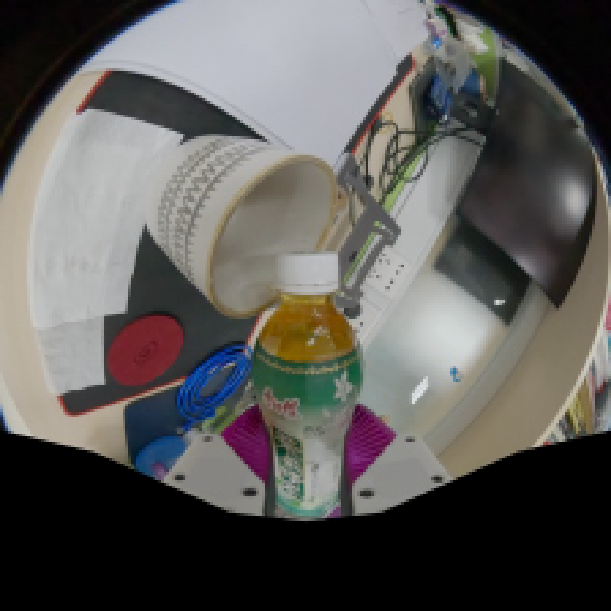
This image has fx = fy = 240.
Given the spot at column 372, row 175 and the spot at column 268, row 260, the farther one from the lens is the spot at column 372, row 175.
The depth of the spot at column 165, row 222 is 90 mm.
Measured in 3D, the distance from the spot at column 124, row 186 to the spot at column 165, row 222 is 46 mm.
